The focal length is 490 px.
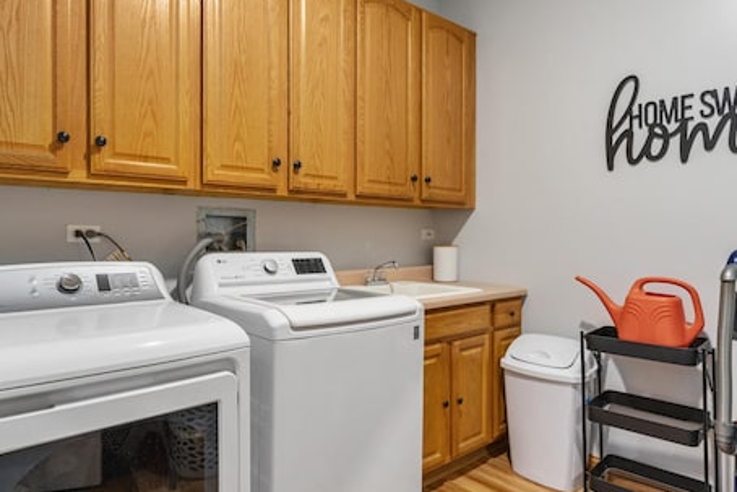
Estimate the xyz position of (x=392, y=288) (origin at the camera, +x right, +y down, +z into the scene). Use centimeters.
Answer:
(12, 23, 263)

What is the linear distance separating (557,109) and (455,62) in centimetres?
64

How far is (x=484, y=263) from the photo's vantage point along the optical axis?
2978mm

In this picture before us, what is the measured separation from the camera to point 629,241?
2380mm

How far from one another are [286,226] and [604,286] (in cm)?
161

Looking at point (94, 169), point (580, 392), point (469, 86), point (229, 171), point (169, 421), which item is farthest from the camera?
point (469, 86)

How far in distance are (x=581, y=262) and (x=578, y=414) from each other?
75 centimetres

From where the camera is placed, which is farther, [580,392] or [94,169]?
[580,392]

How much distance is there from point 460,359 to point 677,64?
165 cm

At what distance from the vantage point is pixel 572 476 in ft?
7.51

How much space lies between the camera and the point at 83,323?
1.28 metres

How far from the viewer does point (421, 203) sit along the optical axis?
2.69 metres

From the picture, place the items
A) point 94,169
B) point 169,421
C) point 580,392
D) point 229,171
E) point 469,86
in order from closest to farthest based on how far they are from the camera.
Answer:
point 169,421 → point 94,169 → point 229,171 → point 580,392 → point 469,86

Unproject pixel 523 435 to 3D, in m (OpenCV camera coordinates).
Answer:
(0.75, 0.92, 2.41)

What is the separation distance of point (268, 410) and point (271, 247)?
107cm

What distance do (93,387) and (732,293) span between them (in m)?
1.95

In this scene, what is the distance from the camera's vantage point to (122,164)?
1636 mm

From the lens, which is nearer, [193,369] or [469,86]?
[193,369]

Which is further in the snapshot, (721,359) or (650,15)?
(650,15)

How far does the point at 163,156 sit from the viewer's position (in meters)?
1.73

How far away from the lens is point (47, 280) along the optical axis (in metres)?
1.50

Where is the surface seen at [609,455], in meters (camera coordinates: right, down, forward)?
(1.14, 1.00, 2.37)

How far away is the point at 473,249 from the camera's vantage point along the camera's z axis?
304 centimetres
